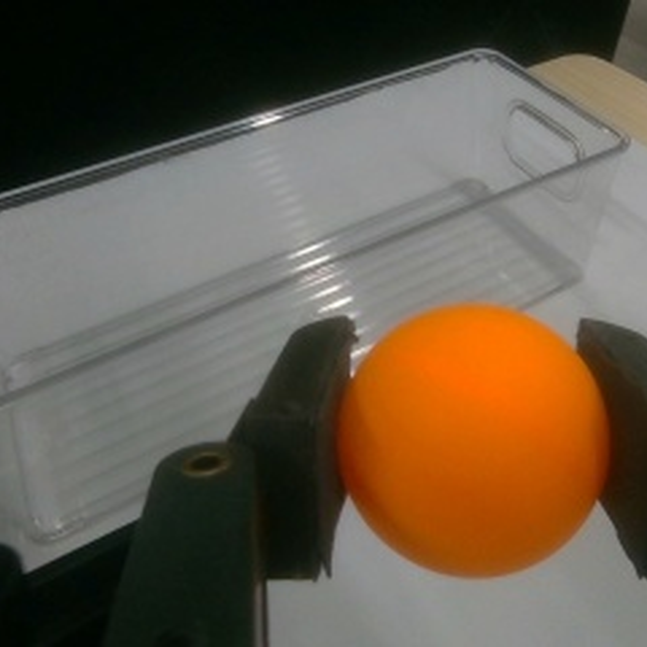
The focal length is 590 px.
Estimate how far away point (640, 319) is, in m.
0.266
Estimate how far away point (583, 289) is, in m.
0.280
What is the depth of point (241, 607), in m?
0.047
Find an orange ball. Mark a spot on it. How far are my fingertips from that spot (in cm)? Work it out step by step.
Where the fingertips would meet: pixel (455, 357), depth ~ 11.2 cm
Orange ball: pixel (470, 413), depth ~ 7.5 cm
Ahead = object depth - fingertip depth = 7.5 - 11.2 = -3.7 cm
Right of the fingertips ~ -0.1 cm
Down from the fingertips ~ 0.5 cm
Total distance = sqrt(ahead**2 + right**2 + down**2) = sqrt((-3.7)**2 + (-0.1)**2 + 0.5**2) = 3.7 cm
